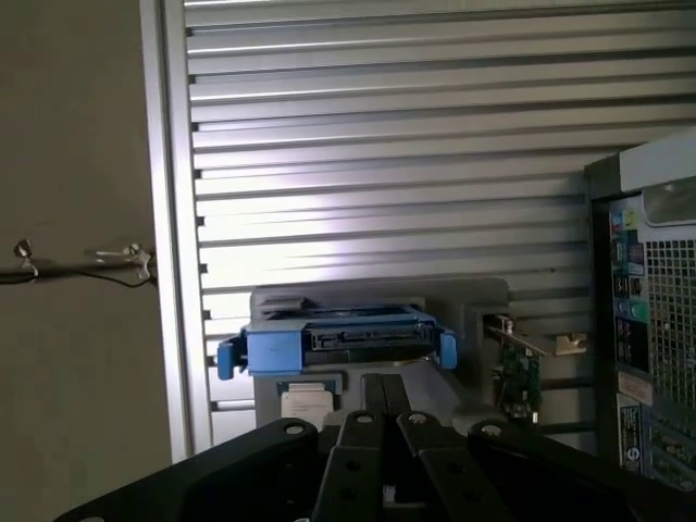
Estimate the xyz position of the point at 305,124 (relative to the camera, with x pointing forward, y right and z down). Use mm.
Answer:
(364, -36, -120)

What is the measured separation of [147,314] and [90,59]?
0.753 metres

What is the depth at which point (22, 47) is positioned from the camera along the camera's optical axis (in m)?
1.223

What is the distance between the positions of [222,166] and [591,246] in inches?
12.45

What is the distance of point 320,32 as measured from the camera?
0.362 m

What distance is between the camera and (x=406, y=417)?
0.114 meters

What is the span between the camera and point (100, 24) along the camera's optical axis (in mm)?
1216

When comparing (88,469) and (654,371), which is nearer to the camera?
(654,371)

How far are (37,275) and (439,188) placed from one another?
1.303 metres

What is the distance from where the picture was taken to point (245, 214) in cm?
36.5

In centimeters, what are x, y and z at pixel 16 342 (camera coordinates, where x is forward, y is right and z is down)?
(124.2, -97.1, 22.4)

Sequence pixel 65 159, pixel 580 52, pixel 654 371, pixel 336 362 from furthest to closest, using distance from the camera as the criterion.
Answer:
pixel 65 159
pixel 580 52
pixel 654 371
pixel 336 362

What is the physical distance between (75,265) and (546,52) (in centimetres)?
130.1

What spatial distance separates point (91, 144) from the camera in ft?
3.995

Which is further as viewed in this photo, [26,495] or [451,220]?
[26,495]

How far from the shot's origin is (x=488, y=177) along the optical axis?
366 millimetres

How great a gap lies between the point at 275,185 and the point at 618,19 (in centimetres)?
32.4

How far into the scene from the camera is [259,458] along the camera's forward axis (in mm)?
92

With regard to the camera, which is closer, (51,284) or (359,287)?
(359,287)

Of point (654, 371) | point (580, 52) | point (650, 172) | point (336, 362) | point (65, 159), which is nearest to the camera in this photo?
point (336, 362)

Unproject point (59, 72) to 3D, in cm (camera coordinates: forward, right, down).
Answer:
(122.0, -83.2, -55.8)

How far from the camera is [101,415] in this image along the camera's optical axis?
4.054 ft

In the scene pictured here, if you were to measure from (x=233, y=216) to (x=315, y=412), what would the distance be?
0.581 ft
